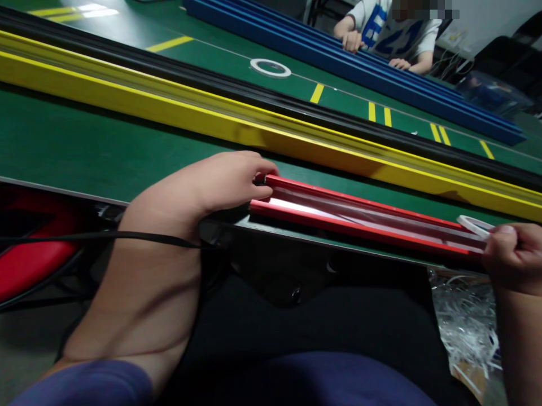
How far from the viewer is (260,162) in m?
0.221

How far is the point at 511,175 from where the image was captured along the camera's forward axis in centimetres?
31.5

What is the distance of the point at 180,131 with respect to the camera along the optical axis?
1.069 feet

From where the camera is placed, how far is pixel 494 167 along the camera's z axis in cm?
33.3

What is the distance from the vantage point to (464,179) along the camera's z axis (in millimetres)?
269

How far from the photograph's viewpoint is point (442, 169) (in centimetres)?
27.4

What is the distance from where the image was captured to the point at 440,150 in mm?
329

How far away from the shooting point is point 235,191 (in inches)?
7.90

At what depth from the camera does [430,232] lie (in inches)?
10.07
